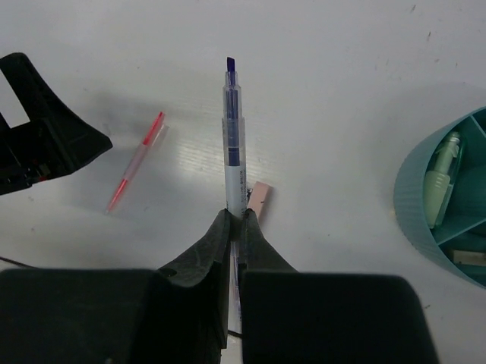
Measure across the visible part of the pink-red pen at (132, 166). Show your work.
True span ≈ 14.1 cm
Edge pixels: (105, 212), (163, 114)
Span in the image = √((163 − 105)² + (212 − 114)²) = 114 px
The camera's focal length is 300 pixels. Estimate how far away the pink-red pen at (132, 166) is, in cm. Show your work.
Distance from the camera = focal length × true span ÷ span in the image = 300 × 14.1 ÷ 114 = 37.1 cm
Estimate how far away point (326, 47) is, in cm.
34.2
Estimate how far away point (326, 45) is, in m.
0.34
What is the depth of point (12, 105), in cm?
40.1
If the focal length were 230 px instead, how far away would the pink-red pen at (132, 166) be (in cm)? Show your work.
Distance from the camera = focal length × true span ÷ span in the image = 230 × 14.1 ÷ 114 = 28.4 cm
